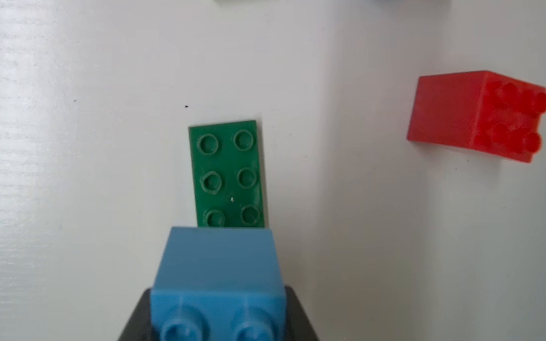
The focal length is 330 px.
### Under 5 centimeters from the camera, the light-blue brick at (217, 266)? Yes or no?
No.

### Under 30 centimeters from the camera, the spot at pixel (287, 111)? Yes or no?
Yes.

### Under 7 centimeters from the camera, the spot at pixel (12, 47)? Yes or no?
No.

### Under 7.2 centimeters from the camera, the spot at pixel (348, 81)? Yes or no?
No.

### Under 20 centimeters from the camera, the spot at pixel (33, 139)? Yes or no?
Yes.

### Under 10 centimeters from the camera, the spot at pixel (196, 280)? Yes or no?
Yes.

